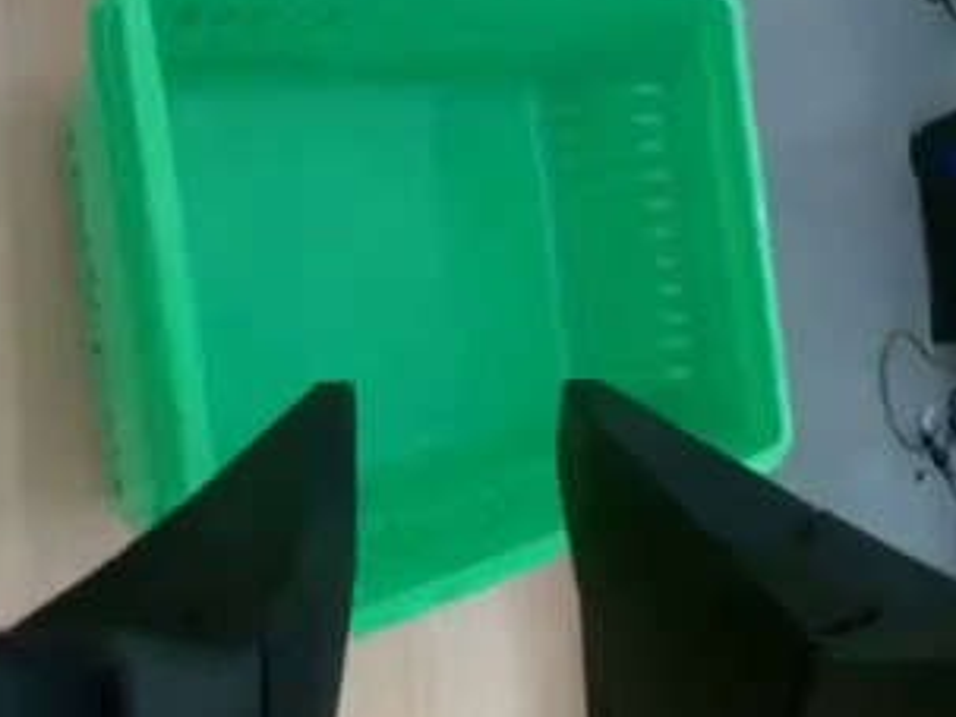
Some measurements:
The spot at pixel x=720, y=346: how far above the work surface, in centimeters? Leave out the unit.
4.8
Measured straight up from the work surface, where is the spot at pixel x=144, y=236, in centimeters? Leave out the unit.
6.3
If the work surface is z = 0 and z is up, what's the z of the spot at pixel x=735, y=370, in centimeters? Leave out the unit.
5.2
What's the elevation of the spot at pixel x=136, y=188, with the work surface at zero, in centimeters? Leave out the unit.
6.2
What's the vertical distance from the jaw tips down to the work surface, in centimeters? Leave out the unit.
11.6
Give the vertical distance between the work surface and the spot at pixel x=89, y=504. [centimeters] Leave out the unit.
0.0
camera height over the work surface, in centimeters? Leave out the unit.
20.0
